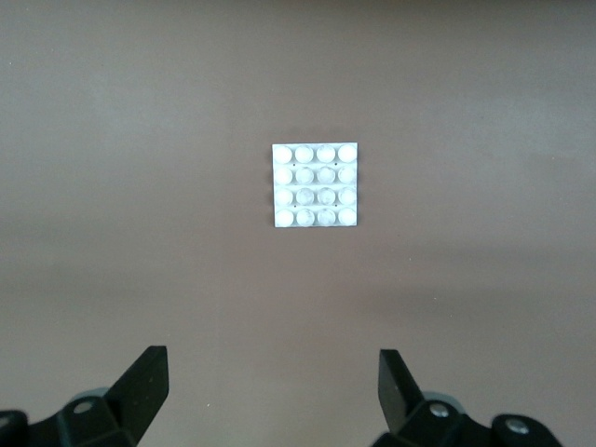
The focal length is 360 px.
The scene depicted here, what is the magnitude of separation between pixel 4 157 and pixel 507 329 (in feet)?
2.80

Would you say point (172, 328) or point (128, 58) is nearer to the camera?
point (128, 58)

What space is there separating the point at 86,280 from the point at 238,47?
44.5cm

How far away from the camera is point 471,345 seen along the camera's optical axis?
1.967ft

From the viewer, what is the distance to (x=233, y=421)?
62.8 centimetres

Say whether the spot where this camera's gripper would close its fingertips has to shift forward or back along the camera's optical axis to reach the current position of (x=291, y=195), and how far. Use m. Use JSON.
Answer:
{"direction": "forward", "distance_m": 0.392}

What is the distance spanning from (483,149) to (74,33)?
0.64 m

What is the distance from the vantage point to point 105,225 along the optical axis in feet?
1.88

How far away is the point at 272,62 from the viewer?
531 mm

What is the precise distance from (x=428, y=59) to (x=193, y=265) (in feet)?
1.58

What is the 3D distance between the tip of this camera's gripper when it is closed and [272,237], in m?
0.41

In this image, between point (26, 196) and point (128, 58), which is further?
point (26, 196)

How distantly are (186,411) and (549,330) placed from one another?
0.63m

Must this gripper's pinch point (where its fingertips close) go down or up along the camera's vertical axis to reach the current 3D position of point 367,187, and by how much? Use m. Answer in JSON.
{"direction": "up", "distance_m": 0.118}

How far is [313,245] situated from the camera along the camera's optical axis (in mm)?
576

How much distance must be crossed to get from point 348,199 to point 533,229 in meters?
0.30

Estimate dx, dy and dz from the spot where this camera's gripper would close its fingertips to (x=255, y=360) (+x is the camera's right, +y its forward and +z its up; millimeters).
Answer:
(-65, 445, -171)

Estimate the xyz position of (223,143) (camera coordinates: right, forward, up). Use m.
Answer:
(-0.117, 0.551, 0.124)

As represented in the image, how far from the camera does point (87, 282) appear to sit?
590 mm

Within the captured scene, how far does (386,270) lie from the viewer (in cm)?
58.1

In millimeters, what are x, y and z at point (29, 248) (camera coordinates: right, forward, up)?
(-441, 581, -38)

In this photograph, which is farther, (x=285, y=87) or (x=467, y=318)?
(x=467, y=318)

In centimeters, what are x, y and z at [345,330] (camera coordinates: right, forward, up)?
(7.4, 59.8, -17.5)

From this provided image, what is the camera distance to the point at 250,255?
0.58m

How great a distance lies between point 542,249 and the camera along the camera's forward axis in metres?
0.57
